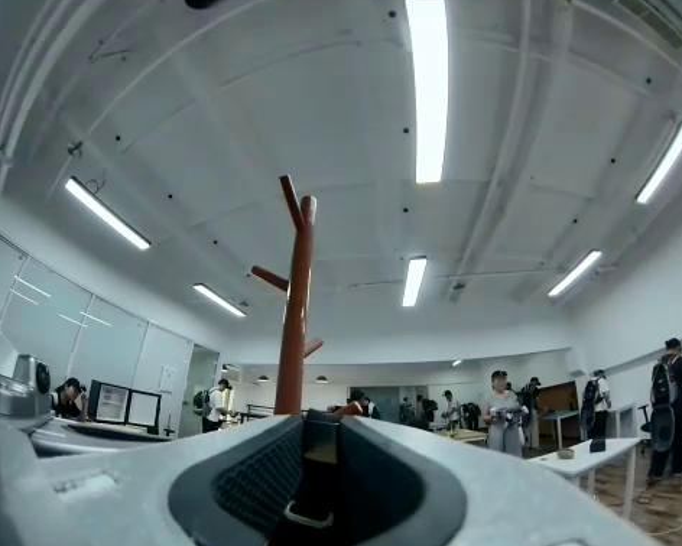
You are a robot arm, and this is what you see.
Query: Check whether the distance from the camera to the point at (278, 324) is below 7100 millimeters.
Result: yes
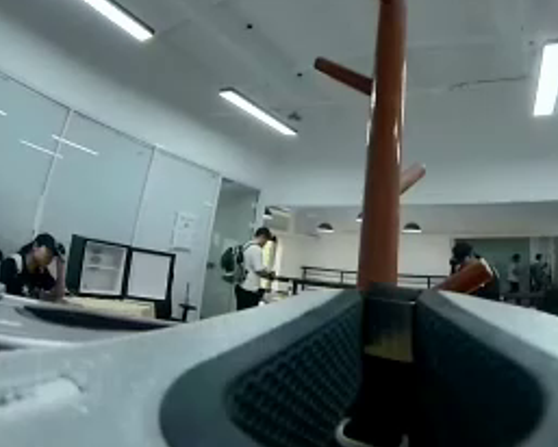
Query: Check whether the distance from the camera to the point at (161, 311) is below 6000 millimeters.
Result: yes
